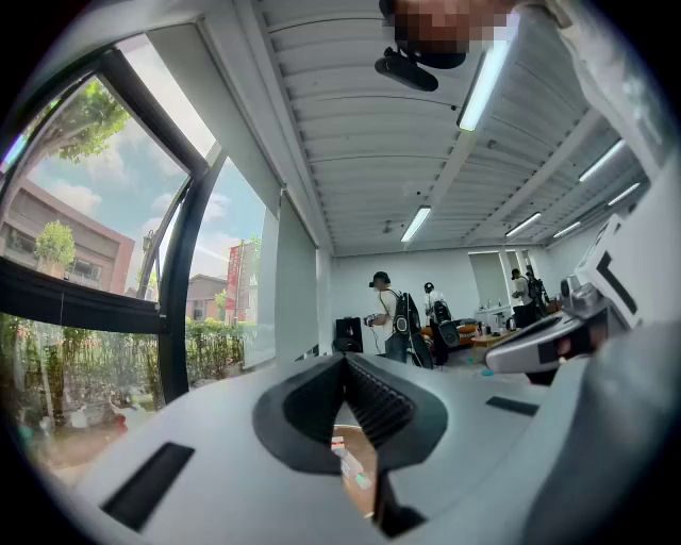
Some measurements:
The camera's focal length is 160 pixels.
<question>For this image, is the spot at pixel [441, 138] less than 1 m away from the camera? Yes or no?</question>
<answer>No.</answer>
<question>From this vantage point, how far off is the spot at pixel [295, 264]? No need to be exact.</question>
<answer>Roughly 2.0 m.</answer>
<question>The spot at pixel [396, 142] closer than the spot at pixel [337, 185]? Yes or no?</question>
<answer>Yes.</answer>
<question>hey which is further back, the spot at pixel [236, 278] or the spot at pixel [451, 223]</question>
<answer>The spot at pixel [451, 223].</answer>
<question>How far does the spot at pixel [396, 142] sit from the spot at pixel [282, 214]? No need to be exact.</question>
<answer>Roughly 1.5 m.</answer>
